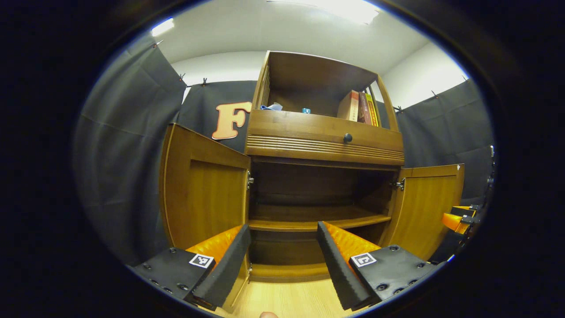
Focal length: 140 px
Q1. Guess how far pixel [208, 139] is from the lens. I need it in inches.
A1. 6.8in

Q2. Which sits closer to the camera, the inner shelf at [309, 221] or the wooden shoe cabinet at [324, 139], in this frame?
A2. the wooden shoe cabinet

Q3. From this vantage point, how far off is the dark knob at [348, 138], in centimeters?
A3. 38.2cm

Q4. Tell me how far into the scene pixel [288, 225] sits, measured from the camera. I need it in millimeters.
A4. 418mm

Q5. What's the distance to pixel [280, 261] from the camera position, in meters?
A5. 0.523m

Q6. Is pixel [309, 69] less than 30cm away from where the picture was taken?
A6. no

